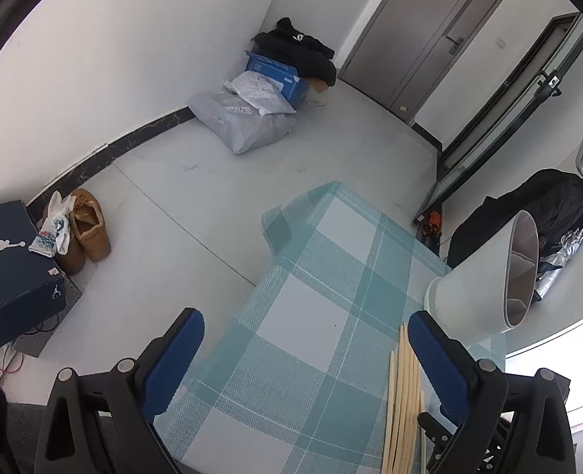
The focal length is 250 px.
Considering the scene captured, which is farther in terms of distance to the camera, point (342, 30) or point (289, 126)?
point (342, 30)

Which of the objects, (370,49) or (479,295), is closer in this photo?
(479,295)

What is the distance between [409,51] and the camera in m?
1.616

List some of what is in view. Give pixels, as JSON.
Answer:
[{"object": "shoe box", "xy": [16, 267]}, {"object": "door", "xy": [423, 36]}]

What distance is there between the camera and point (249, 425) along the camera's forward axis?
153mm

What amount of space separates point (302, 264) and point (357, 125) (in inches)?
62.48

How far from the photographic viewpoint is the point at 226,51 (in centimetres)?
83.6

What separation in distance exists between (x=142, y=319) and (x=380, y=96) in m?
2.534

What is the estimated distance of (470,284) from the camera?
222mm

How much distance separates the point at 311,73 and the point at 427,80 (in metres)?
1.471

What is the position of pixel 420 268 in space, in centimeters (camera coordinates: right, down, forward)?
(18.9, 4.6, 33.3)

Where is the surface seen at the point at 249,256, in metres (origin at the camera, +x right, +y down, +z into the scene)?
(-0.123, 0.057, 0.732)

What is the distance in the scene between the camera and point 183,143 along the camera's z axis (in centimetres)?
88.5

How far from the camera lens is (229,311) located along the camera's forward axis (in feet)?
2.039

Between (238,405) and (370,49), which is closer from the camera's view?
(238,405)

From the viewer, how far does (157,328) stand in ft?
1.729

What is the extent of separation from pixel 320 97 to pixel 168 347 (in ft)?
5.681

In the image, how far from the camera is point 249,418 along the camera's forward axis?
15.7 cm
